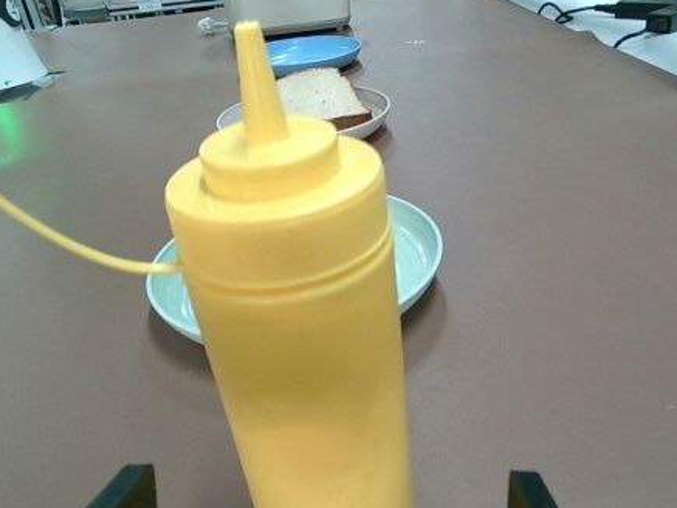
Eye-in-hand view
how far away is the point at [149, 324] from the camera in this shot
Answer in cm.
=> 40.2 cm
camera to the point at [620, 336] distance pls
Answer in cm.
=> 33.5 cm
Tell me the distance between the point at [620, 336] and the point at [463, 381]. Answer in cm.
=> 9.9 cm
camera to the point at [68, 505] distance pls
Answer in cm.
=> 28.2 cm
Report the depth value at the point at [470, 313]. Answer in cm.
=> 37.1 cm
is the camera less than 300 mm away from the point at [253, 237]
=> Yes
